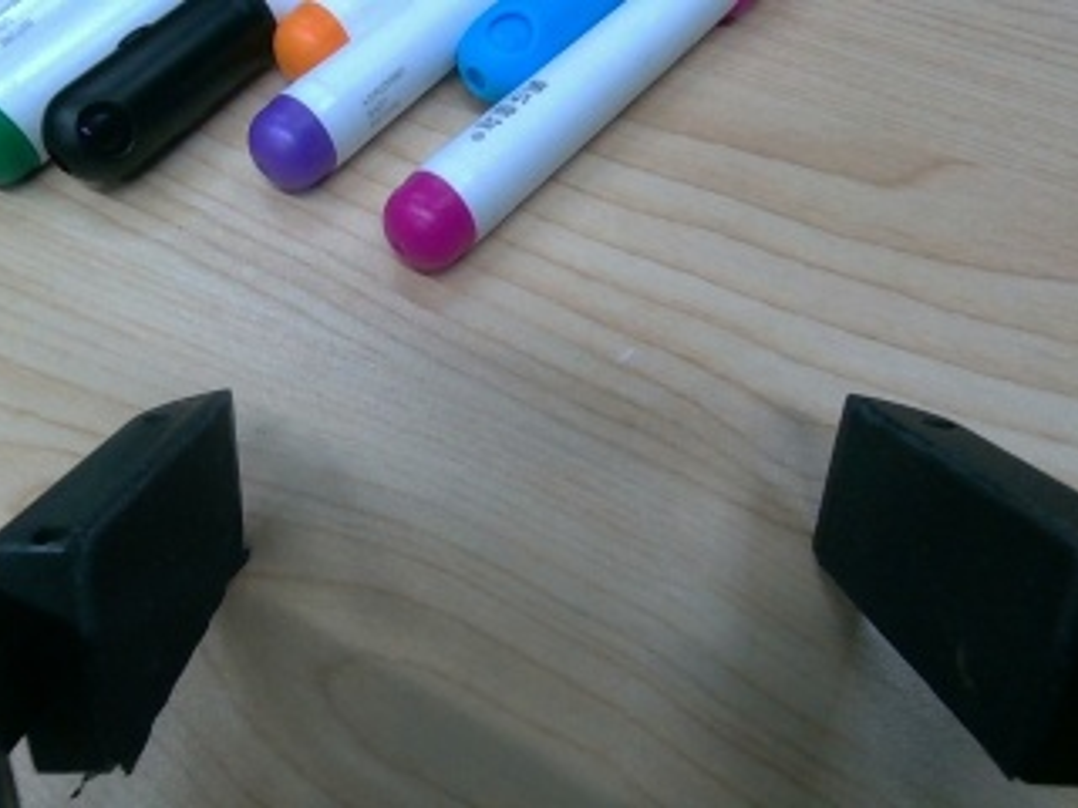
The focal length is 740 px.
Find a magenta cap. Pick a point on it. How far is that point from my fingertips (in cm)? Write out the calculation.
Where the fingertips would meet: at (514, 446), depth ≈ 11.2 cm
Magenta cap: at (429, 227), depth ≈ 11.4 cm
Forward = object depth - fingertip depth = 11.4 - 11.2 = 0.2 cm
Right of the fingertips ≈ -1.3 cm
Down from the fingertips ≈ -3.4 cm
Straight-line distance = √(forward² + right² + down²) = √(0.2² + (-1.3)² + (-3.4)²) = 3.6 cm
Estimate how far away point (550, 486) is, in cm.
10.6
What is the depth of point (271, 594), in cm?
10.0
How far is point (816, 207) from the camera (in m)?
0.130
